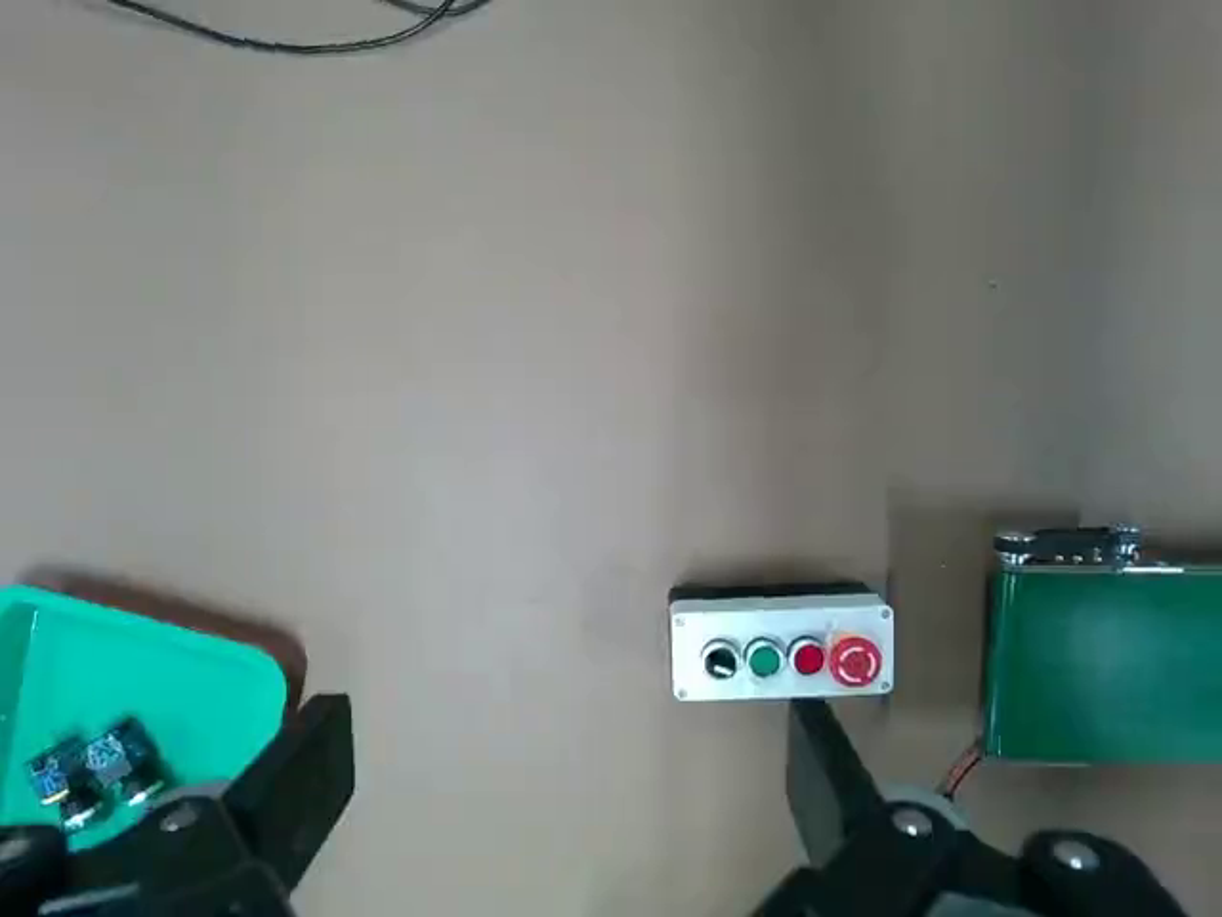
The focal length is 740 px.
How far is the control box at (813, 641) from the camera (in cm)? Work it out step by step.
Actual span ≈ 16.9 cm
Edges: (670, 645), (892, 640)
Span in the image = √((892 − 670)² + (645 − 640)²) = 222 px
Distance = focal length × actual span / span in the image = 740 × 16.9 / 222 = 56.3 cm
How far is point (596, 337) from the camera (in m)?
0.608
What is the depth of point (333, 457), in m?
0.629
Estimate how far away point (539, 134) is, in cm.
58.8
